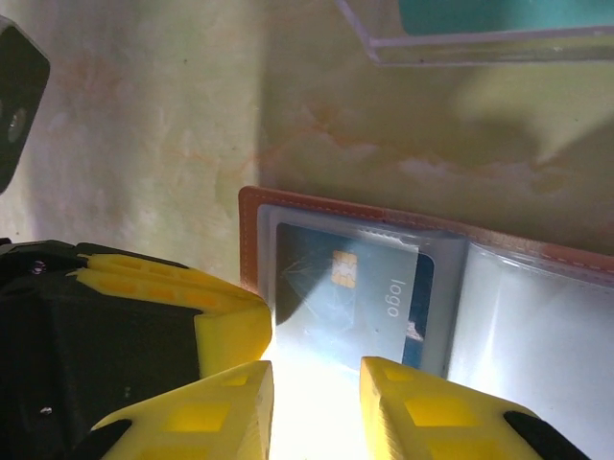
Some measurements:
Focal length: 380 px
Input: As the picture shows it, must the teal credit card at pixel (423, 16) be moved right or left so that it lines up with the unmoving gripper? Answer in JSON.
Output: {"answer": "left"}
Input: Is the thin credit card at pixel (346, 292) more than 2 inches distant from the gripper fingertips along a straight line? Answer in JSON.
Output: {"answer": false}
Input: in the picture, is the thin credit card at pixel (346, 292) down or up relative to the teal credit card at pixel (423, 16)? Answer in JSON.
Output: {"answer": "down"}
